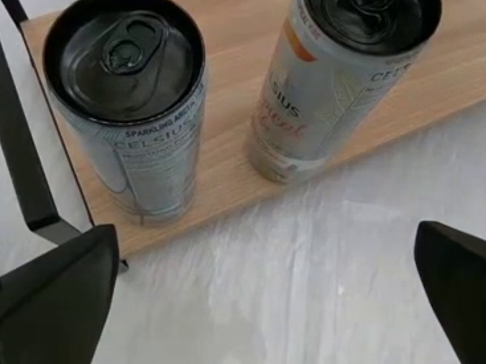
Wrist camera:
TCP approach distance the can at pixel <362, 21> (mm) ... 77
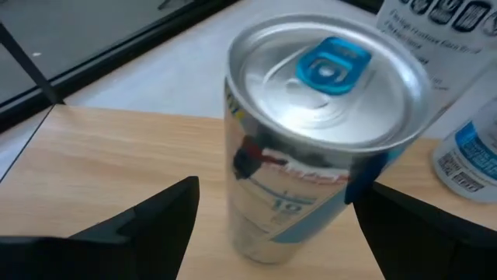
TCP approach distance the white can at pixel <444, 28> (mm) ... 11
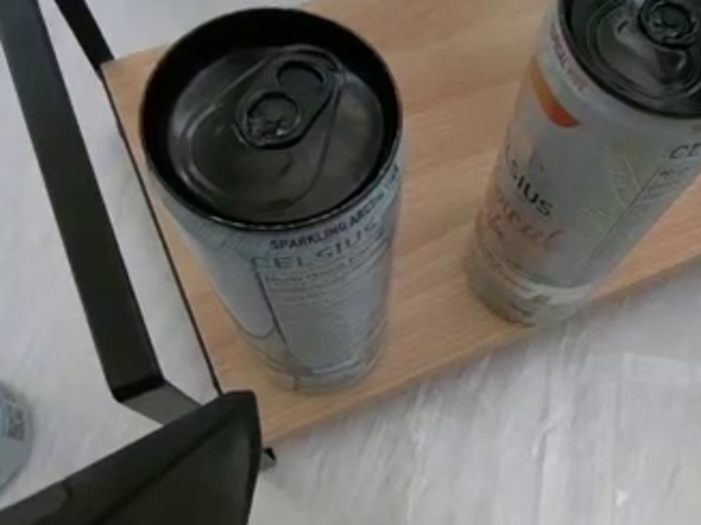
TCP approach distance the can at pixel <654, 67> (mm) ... 76
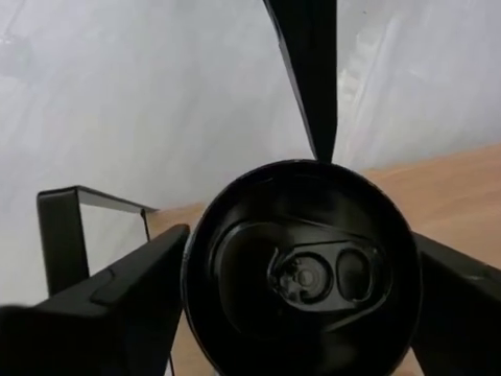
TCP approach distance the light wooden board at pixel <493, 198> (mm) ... 139
